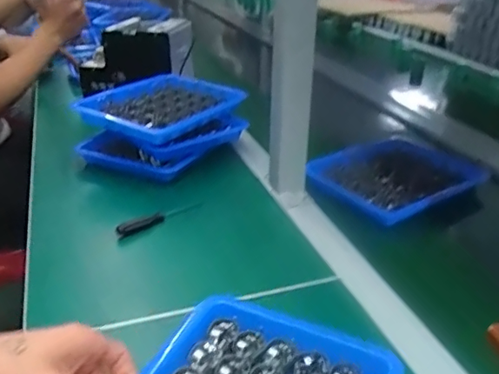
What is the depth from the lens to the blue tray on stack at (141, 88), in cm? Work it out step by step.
Opposite edges: (72, 107), (245, 94)
Actual span across the line of sight ≈ 25.6 cm
Span in pixels = sqrt((245 - 72)^2 + (107 - 94)^2) = 173 px
Focal length ≈ 520 px
Depth = focal length * actual span / span in pixels = 520 * 25.6 / 173 = 76.9 cm
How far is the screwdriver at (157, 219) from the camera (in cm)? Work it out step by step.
Opposite edges: (116, 232), (201, 204)
Actual span across the line of sight ≈ 10.3 cm
Span in pixels = sqrt((201 - 116)^2 + (232 - 204)^2) = 89 px
Depth = focal length * actual span / span in pixels = 520 * 10.3 / 89 = 60.2 cm
